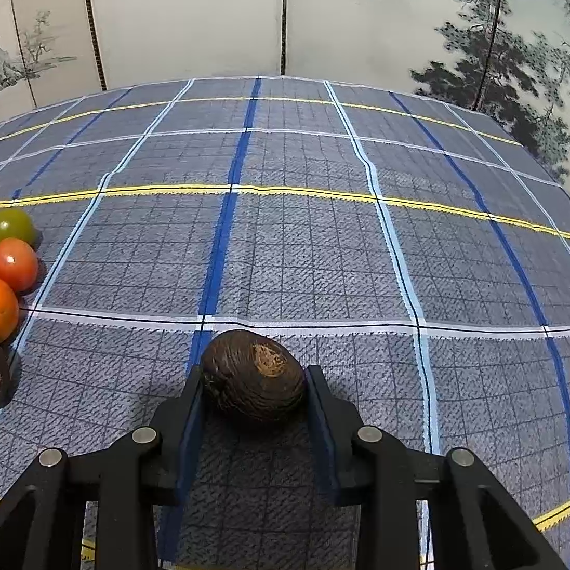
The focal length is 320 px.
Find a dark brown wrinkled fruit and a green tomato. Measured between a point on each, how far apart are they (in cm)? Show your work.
Dark brown wrinkled fruit: pixel (253, 379), depth ≈ 10.0 cm
Green tomato: pixel (11, 222), depth ≈ 16.0 cm
Difference across the image ≈ 17.5 cm
Depth difference = 16.0 − 10.0 = 6.0 cm
Total distance = √(difference across the image² + depth difference²) = √(17.5² + 6.0²) = 18.5 cm
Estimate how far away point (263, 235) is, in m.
0.186
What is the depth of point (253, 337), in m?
0.113
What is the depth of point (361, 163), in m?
0.241
